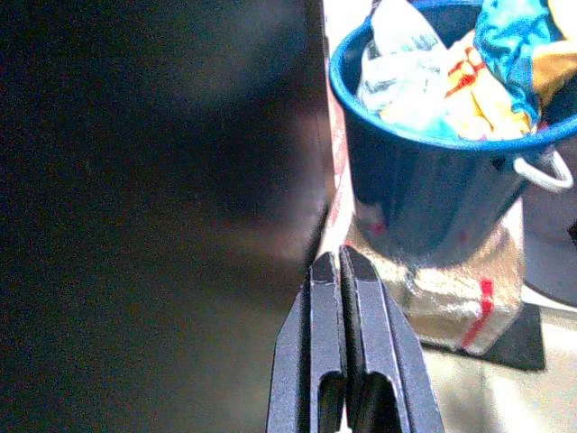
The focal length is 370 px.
> Which is farther from the spot the photo was taken from, the surface at [344, 46] or the surface at [481, 170]? Tell me briefly.
the surface at [344, 46]
> Depth order question: does the surface at [330, 340] come after the surface at [378, 217] going away from the camera? Write 1 for yes and 0 for no.
0
> What's the distance between the surface at [481, 170] and the surface at [330, 340]? Answer in a sentence.
It comes to 13.6 inches.
> Less than 39 inches between the lens and the surface at [538, 326]? Write 1 for yes and 0 for no.
1
> How far is the surface at [429, 192] from me, looking through this camera? Tell me briefly.
Around 16.1 inches.
> Tell me the distance between the surface at [429, 192] and the surface at [344, 46]. Answer in a sentence.
It's about 8.6 inches.
> How far away does the surface at [472, 19] sit from the point where this was shot? Tell me briefly.
Looks like 20.1 inches.
> What's the straight distance from the surface at [378, 217] over to the surface at [472, 19]? Answer in a sentence.
It's about 12.0 inches.
